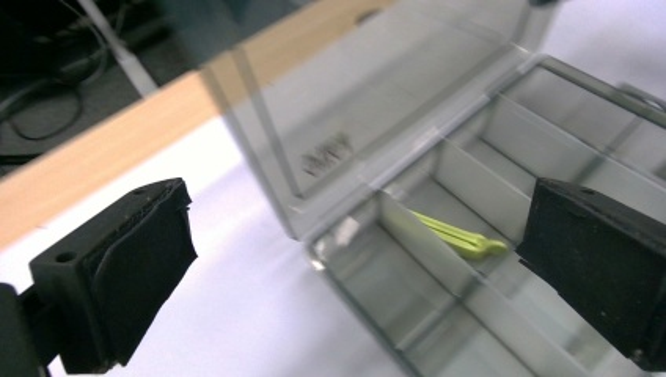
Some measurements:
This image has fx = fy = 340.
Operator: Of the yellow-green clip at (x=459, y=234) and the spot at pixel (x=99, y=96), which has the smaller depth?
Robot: The yellow-green clip at (x=459, y=234).
